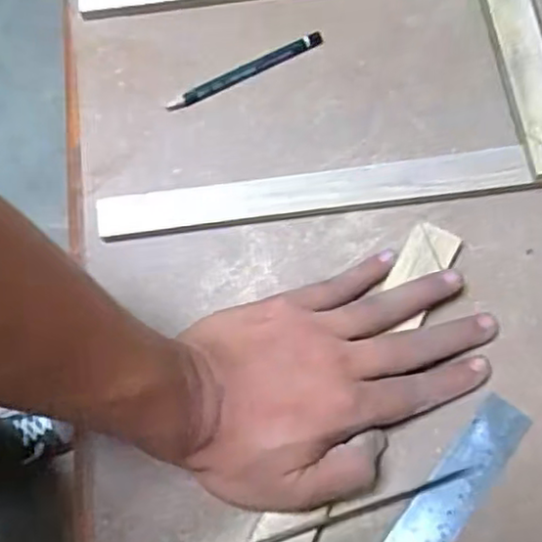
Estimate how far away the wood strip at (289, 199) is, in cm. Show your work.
Endpoints: (95, 220), (528, 167)
Physical span ≈ 26.7 cm
Span in the image = √((528 − 95)² + (220 − 167)²) = 436 px
Focal length ≈ 670 px
Distance from the camera = focal length × physical span / span in the image = 670 × 26.7 / 436 = 41.0 cm
